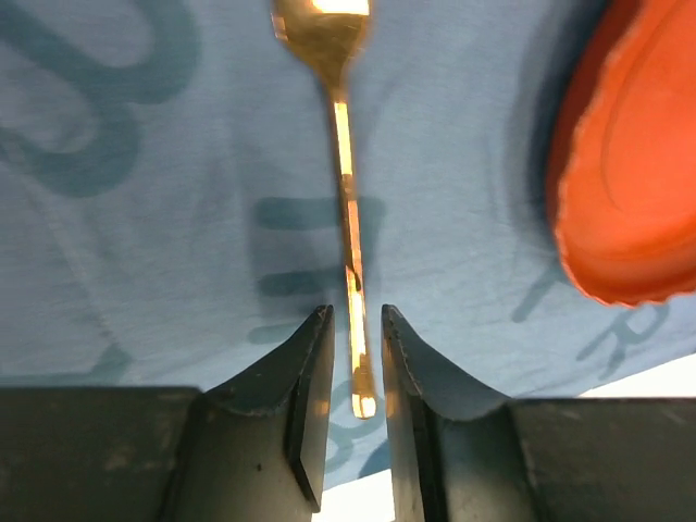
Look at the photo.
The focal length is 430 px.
The nearer to the camera, of the spot at pixel (x=420, y=63) and the spot at pixel (x=517, y=265), is the spot at pixel (x=420, y=63).
Going straight from the spot at pixel (x=420, y=63) to the spot at pixel (x=583, y=326) covers 17.0 cm.
The spot at pixel (x=606, y=363) is at a depth of 25.0 cm.
The depth of the spot at pixel (x=151, y=310) is 12.9 cm.
The depth of the spot at pixel (x=583, y=326) is 21.7 cm.
The spot at pixel (x=653, y=102) and the spot at pixel (x=273, y=137) differ in depth, and the closer of them is the spot at pixel (x=273, y=137).
